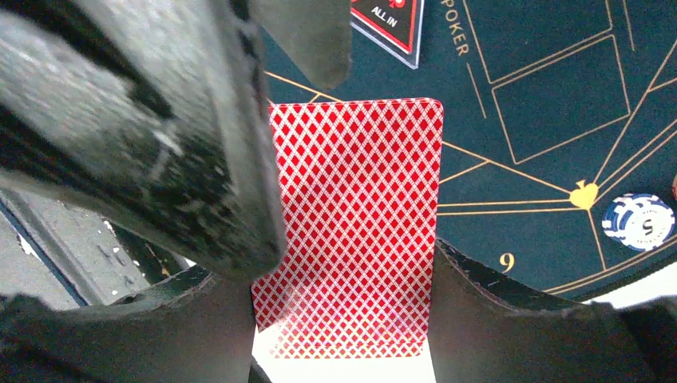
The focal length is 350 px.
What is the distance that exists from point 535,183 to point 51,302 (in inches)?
15.58

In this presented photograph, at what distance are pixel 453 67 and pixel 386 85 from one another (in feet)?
0.157

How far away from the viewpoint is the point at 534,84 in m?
0.242

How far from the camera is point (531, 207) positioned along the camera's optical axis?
0.871ft

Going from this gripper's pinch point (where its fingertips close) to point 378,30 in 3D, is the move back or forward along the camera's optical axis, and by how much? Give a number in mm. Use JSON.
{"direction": "forward", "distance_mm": 72}

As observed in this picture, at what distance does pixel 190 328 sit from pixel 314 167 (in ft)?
0.246

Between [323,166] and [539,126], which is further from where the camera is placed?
[539,126]

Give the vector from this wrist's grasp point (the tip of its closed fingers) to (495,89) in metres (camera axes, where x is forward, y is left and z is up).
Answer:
(0.093, -0.110, 0.090)

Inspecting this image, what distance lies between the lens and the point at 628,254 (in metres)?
0.278

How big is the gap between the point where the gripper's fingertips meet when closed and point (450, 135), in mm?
141

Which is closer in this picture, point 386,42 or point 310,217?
point 310,217

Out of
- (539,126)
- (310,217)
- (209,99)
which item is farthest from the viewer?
(539,126)

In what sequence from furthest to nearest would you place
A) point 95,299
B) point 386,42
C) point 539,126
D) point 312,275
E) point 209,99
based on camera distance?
1. point 95,299
2. point 539,126
3. point 386,42
4. point 312,275
5. point 209,99

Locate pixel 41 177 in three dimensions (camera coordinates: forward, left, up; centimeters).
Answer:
(4.6, 4.1, 0.2)

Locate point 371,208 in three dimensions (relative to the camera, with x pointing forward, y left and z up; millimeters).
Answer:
(108, -9, -5)

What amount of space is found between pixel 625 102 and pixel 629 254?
0.407ft

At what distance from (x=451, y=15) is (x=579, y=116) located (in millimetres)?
120

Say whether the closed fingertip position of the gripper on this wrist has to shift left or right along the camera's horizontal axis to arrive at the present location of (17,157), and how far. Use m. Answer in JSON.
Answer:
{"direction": "left", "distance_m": 0.042}

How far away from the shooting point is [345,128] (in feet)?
0.329

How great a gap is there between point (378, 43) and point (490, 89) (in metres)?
0.087

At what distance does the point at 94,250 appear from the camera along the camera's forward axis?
0.271m

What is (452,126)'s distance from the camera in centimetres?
24.8

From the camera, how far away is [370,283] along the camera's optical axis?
8.4 cm

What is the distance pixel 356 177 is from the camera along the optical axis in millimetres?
105

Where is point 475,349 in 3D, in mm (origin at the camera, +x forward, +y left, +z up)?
(31, -12, -14)

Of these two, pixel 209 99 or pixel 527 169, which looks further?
pixel 527 169

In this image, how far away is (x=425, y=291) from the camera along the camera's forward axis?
11.8cm
